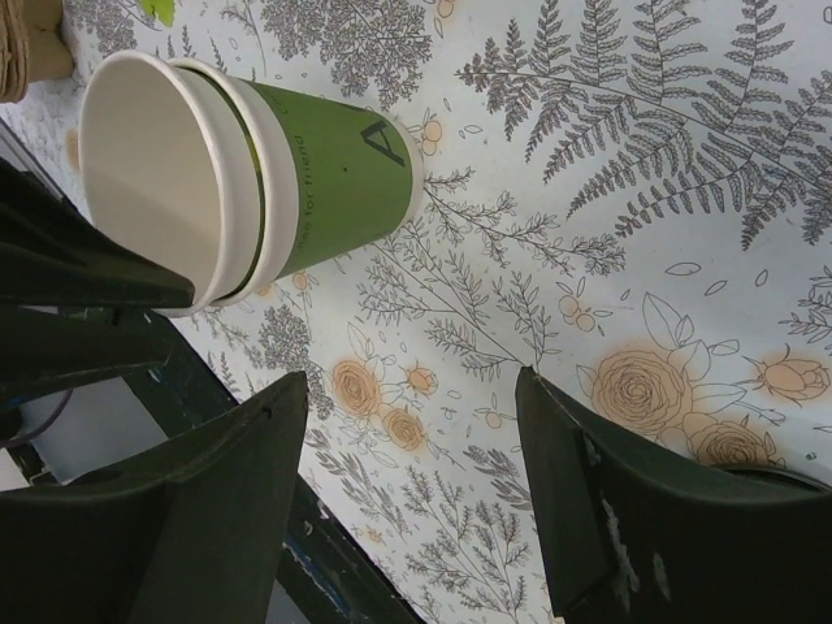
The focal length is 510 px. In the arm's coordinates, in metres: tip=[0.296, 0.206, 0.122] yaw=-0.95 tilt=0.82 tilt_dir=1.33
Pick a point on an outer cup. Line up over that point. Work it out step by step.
Outer cup: at (169, 176)
Where the gripper would land: (550, 304)
Offset right in the image ≈ -0.115 m
Offset up in the image ≈ 0.058 m
Image right, in the arm's axes = (cos(yaw), sin(yaw)) = (cos(-0.95), sin(-0.95)) = (0.582, -0.813)
Image up, in the arm's axes = (-sin(yaw), cos(yaw)) = (0.813, 0.582)
Move = offset right × image right + offset up × image up = -0.115 × (0.582, -0.813) + 0.058 × (0.813, 0.582) = (-0.020, 0.127) m
Goal = tip + move = (0.296, 0.206) + (-0.020, 0.127) = (0.276, 0.333) m
Length of the move = √((-0.020)² + 0.127²) = 0.129 m
Lined up to begin with (within 0.02 m)? 0.129 ≥ 0.02, so no
